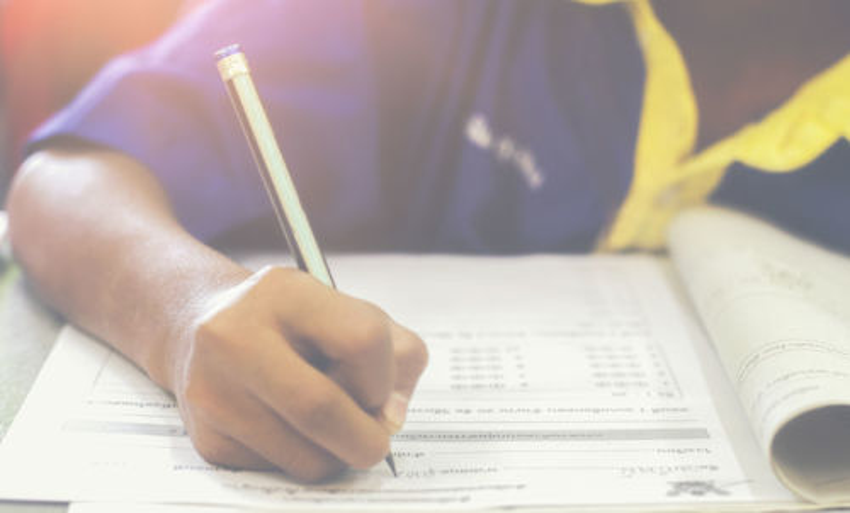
Query: When you look at this picture and think about how far things are from the camera, which would you say is nearer, the point at (82, 165) or the pencil?
Result: pencil
Query: Range to the point at (109, 313) in inches? Round it.
Result: 20
Query: I'd like the distance from the camera to the point at (651, 298). Use inches. Round it.
Result: 23
Query: Tell me how far into the scene the point at (335, 393) sits, measured from the camera. Use inches. Round it.
Result: 16
